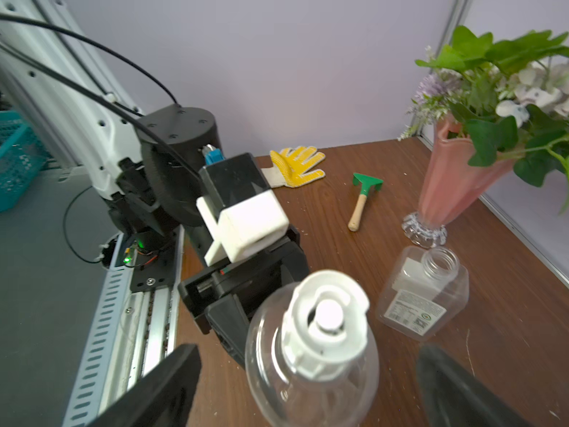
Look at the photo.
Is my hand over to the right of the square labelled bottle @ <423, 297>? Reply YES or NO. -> NO
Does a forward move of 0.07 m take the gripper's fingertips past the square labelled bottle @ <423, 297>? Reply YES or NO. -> NO
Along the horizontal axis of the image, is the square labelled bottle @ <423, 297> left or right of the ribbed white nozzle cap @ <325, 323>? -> Right
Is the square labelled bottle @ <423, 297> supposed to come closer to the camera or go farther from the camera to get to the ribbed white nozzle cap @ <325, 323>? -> Closer
